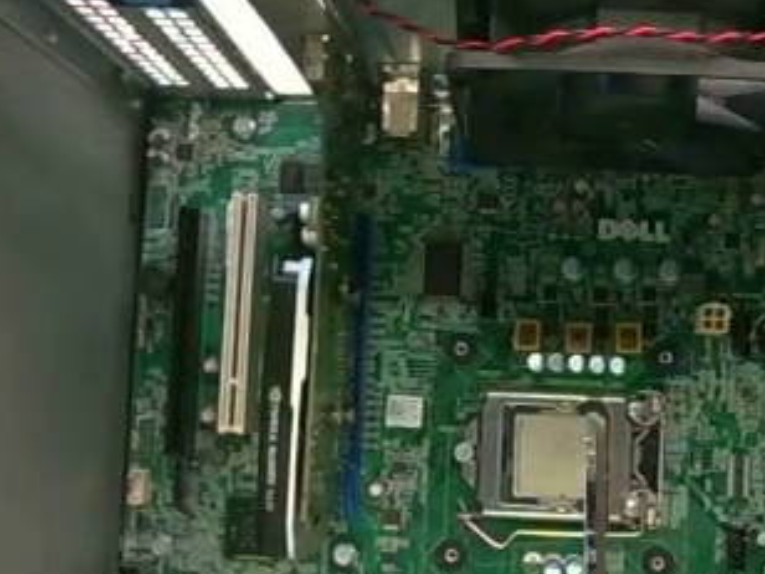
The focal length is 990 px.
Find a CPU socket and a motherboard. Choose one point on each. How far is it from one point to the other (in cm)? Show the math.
CPU socket: at (527, 433), depth ≈ 35.5 cm
Motherboard: at (391, 329), depth ≈ 36.1 cm
Gap in the image plane ≈ 6.2 cm
Depth gap = 36.1 - 35.5 = 0.6 cm
Distance = √(gap in the image plane² + depth gap²) = √(6.2² + 0.6²) = 6.2 cm
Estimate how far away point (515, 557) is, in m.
0.358
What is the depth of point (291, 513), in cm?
28.8
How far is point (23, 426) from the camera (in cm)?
29.0
